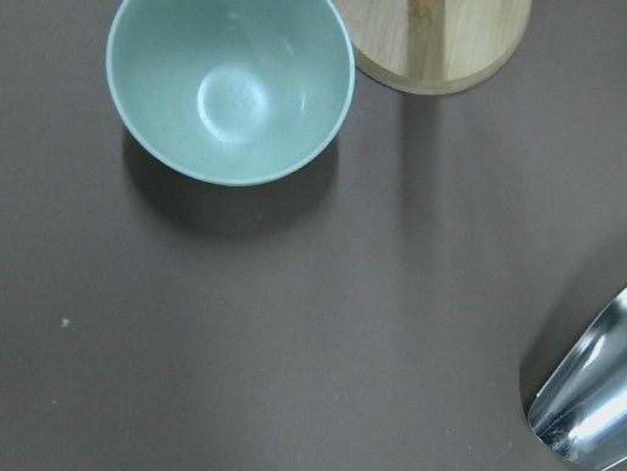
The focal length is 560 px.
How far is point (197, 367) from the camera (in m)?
0.351
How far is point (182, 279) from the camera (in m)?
0.353
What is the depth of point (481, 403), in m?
0.375
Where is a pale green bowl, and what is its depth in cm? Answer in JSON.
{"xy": [233, 90], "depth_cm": 35.4}
